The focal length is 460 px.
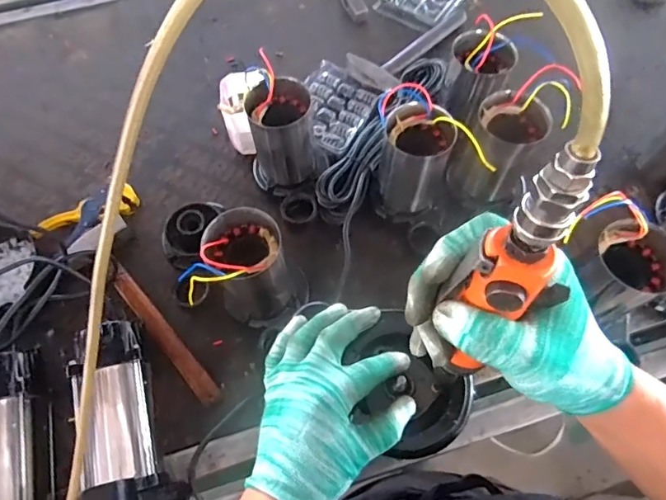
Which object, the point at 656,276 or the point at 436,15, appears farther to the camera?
the point at 436,15

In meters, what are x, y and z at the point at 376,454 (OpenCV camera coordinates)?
(0.034, 0.160, 0.362)

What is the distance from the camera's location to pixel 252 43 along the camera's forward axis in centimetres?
89.4

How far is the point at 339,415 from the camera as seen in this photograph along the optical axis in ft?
1.16

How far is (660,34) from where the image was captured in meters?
0.90

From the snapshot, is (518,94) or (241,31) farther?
(241,31)

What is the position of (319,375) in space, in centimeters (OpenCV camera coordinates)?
(-1.1, 10.1, 37.1)

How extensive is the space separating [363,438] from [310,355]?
77mm

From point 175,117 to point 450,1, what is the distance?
1.916 feet

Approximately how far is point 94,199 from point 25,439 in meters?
0.36

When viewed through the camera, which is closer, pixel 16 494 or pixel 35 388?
pixel 16 494

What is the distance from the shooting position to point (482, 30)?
0.65 m

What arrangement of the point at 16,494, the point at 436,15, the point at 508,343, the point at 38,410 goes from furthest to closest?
the point at 436,15 → the point at 38,410 → the point at 16,494 → the point at 508,343

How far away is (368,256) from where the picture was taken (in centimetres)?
70.9

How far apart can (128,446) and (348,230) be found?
38.9cm

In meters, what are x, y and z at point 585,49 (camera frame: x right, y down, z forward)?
(0.085, -0.067, 0.157)

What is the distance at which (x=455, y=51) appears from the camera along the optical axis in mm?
681

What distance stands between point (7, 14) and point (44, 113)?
0.28m

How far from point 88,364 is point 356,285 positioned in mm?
412

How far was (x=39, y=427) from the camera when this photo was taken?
22.08 inches

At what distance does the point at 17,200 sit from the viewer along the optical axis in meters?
0.73

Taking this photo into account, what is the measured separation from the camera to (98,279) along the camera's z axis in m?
0.31

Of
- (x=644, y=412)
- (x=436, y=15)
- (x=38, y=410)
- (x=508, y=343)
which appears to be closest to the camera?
(x=508, y=343)
